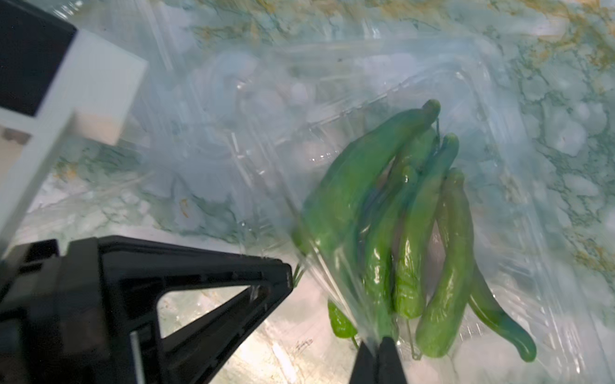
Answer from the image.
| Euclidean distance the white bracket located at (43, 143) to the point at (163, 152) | 11.7 cm |
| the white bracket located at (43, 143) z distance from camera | 11.2 cm |
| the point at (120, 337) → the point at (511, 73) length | 23.5 cm |
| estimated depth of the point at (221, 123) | 22.0 cm |
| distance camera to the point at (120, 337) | 12.0 cm |
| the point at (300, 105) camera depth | 20.9 cm |
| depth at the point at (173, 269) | 13.4 cm |
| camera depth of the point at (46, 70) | 11.1 cm |
